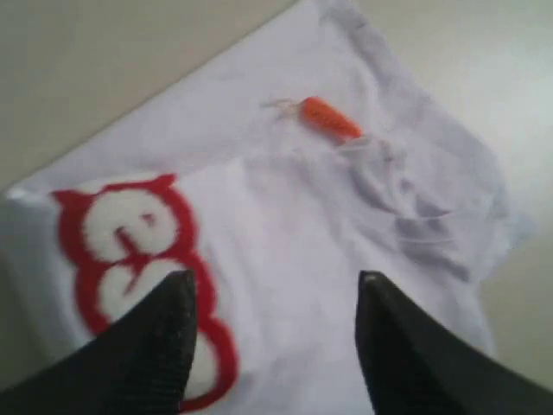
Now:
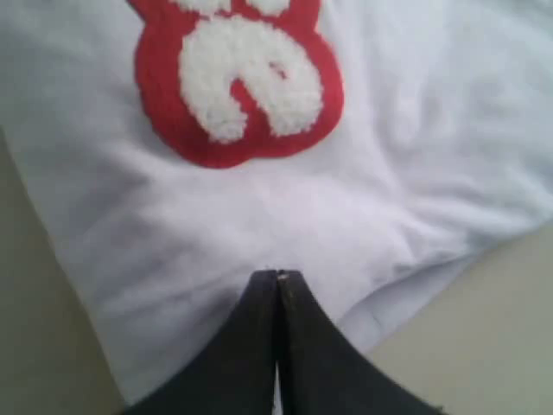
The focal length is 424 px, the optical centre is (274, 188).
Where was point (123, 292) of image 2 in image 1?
out of view
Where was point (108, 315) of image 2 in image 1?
out of view
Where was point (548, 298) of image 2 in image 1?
out of view
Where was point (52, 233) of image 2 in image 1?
out of view
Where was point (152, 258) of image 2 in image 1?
out of view
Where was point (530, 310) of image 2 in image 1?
out of view
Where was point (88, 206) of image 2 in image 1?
out of view
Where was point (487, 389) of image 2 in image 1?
out of view
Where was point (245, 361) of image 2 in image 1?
on the gripper
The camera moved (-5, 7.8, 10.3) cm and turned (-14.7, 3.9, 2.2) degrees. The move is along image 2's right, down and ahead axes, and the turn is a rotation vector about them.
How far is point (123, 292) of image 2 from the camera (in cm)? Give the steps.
Match in image 1: out of view, so can't triangulate
Depth by eye ≈ 14.5 cm
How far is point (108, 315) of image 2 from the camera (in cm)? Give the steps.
Match in image 1: out of view, so can't triangulate
Depth by eye ≈ 14.6 cm
